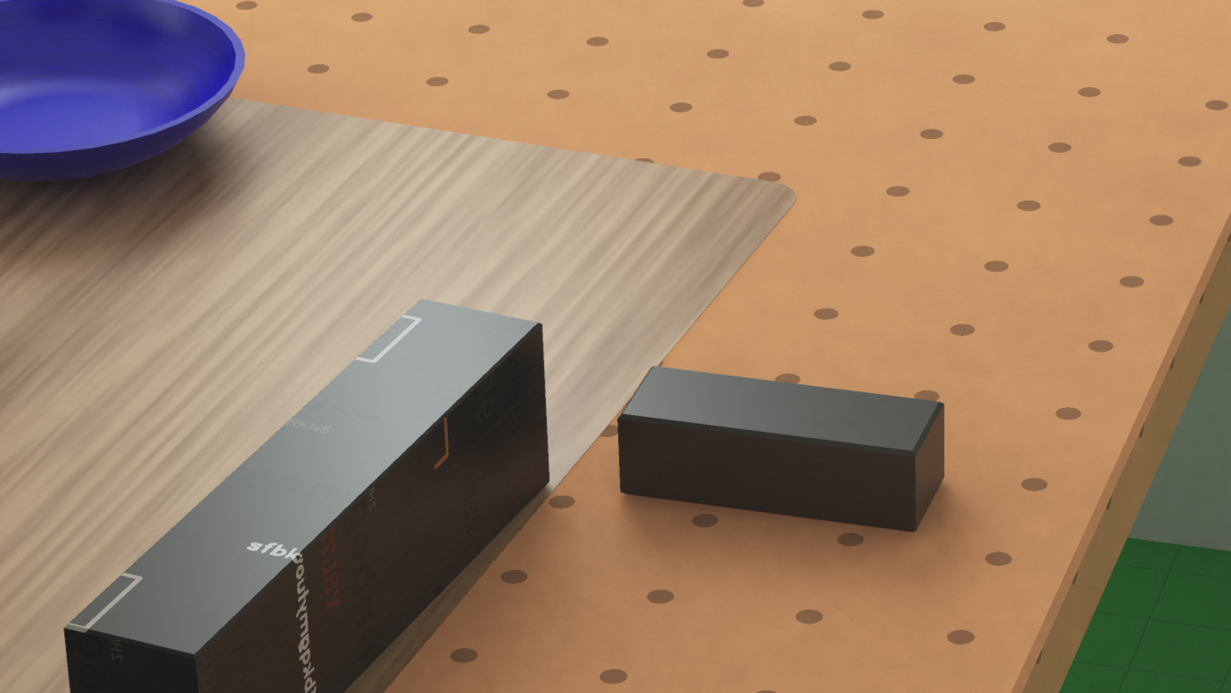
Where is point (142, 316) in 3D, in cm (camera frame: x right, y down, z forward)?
(-14.0, -0.9, 148.3)

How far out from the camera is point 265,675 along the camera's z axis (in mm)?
1254

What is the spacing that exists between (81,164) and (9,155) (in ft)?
0.073

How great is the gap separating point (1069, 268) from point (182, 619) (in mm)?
363

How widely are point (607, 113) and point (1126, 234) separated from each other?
0.182 meters

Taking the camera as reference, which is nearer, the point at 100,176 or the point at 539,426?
the point at 539,426

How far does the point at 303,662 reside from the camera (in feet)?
4.172

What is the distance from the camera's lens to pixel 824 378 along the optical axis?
1.436 metres

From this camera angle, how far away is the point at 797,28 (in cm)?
164.5

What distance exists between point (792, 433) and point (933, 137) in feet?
0.776

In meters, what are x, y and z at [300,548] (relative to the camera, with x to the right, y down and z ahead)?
(-0.079, 0.051, 1.262)

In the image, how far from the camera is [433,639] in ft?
4.326

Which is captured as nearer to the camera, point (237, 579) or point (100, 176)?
point (237, 579)

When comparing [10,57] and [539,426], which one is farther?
[10,57]

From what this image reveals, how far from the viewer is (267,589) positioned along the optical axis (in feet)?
4.089

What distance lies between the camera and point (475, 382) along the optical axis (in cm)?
133.5

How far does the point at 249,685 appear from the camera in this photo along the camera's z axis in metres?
1.247

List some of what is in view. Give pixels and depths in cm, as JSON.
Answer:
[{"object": "box", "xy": [334, 521], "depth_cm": 127.4}]
